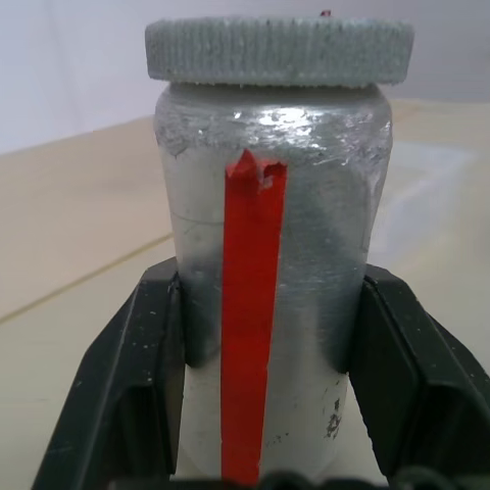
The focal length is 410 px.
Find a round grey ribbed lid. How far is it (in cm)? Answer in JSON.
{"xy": [278, 51], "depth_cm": 5.8}
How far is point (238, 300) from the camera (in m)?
0.07
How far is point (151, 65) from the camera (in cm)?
6.9
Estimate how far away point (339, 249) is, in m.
0.07
